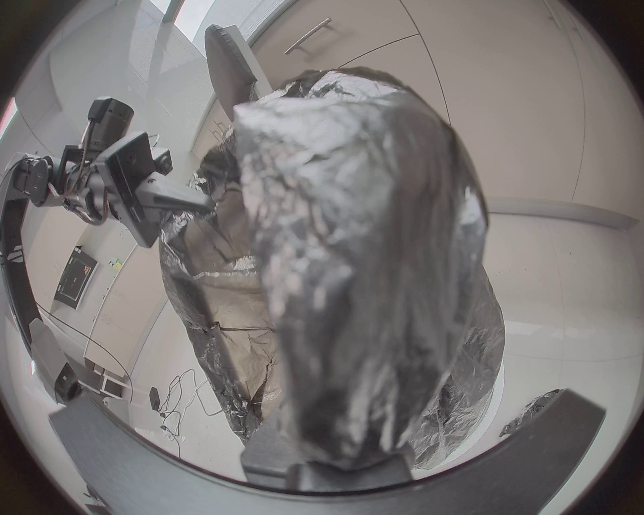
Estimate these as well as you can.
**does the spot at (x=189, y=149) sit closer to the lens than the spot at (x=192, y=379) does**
Nope.

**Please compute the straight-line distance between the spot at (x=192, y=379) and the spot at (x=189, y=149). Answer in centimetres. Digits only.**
136.7

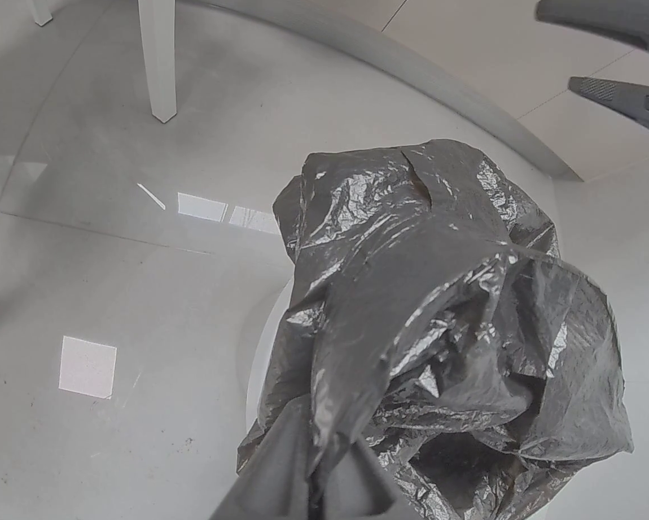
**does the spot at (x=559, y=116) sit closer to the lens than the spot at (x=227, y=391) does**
Nope.

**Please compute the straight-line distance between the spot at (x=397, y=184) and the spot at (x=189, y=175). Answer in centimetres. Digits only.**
34.0

